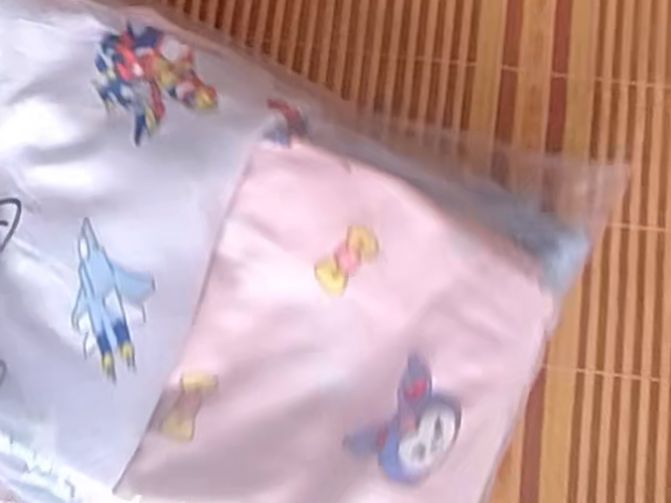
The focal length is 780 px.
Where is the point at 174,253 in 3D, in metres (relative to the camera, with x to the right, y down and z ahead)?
(-0.067, 0.001, 0.315)

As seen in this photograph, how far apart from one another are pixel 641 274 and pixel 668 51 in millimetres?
128

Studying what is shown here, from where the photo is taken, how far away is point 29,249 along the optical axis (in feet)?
1.045

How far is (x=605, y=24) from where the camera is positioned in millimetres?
452

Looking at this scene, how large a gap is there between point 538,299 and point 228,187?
0.455 ft

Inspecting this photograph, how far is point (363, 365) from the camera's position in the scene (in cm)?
33.4

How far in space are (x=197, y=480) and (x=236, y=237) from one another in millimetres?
102

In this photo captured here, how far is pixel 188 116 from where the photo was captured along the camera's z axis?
0.330 meters

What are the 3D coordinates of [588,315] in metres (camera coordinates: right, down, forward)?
(0.128, 0.033, 0.416)

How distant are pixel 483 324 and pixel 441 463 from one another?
5.9 centimetres

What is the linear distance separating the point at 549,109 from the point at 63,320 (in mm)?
280

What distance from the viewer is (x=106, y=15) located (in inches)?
13.73

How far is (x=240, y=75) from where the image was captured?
347 mm

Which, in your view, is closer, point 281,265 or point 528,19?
point 281,265

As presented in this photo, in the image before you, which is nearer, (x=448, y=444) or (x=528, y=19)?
(x=448, y=444)

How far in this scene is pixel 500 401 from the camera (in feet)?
1.047

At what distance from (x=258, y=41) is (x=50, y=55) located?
129mm

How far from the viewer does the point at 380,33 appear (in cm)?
44.0

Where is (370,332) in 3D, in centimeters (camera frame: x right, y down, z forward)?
(1.4, 3.5, 33.7)

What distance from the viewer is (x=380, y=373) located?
33.2 centimetres
